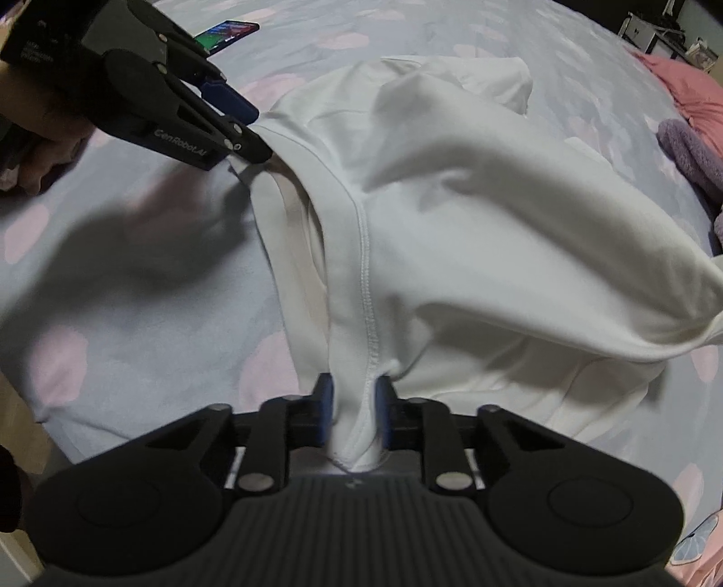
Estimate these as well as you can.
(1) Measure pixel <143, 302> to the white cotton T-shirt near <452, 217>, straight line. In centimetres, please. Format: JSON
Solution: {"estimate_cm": 18.2}
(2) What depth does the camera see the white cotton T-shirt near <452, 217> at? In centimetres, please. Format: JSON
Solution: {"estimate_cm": 13.6}
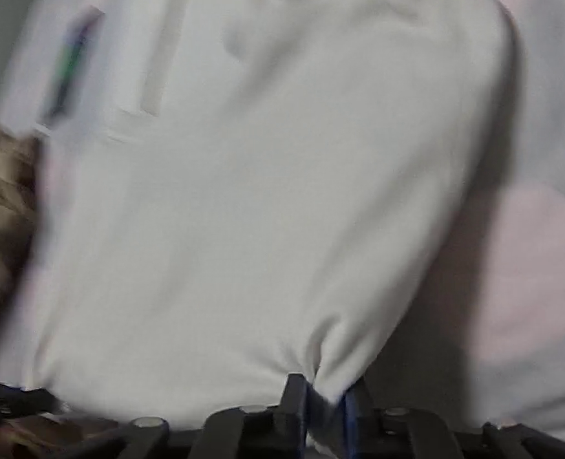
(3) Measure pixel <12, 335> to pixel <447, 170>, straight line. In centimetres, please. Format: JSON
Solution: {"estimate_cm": 58.6}
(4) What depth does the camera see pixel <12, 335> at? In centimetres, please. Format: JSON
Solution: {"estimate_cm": 54.7}
